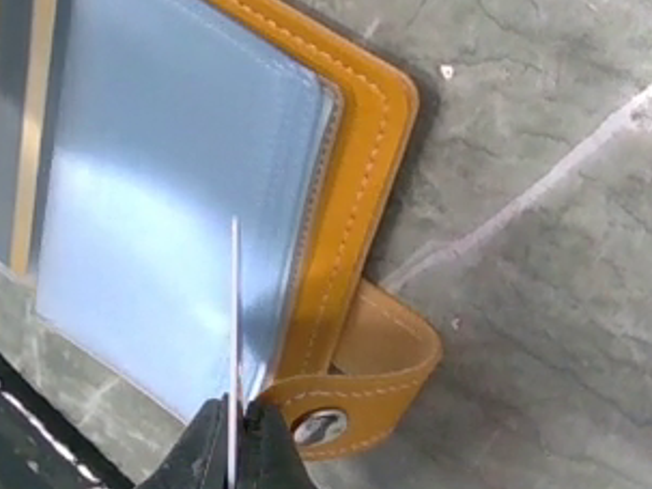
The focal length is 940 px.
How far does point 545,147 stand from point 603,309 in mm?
27

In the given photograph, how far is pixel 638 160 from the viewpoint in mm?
138

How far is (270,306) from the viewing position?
17.9cm

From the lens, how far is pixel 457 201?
0.16 m

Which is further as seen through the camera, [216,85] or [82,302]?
[82,302]

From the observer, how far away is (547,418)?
6.36 inches

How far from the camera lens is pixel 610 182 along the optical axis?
14.1cm

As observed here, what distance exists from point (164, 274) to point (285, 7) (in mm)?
63

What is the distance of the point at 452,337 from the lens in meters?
0.17

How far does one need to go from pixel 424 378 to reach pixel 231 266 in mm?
44

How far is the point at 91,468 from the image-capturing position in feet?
0.86

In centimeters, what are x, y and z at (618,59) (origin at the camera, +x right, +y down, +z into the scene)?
(4.1, -2.6, 13.5)

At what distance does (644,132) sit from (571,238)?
2.0 cm

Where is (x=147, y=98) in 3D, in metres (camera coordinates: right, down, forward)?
(-0.035, -0.028, 0.181)

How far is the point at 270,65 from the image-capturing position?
0.16 m

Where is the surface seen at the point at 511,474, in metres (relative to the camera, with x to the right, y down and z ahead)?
(0.033, 0.042, 0.170)

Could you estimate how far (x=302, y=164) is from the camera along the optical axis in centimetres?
16.4

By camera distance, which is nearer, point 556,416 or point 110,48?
point 556,416

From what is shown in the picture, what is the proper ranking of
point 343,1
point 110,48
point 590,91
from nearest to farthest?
point 590,91 < point 343,1 < point 110,48

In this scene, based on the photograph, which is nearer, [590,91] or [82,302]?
[590,91]

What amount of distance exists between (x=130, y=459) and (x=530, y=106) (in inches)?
6.05

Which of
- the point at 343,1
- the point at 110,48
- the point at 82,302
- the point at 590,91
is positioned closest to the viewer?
the point at 590,91

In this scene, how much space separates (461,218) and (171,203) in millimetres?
61
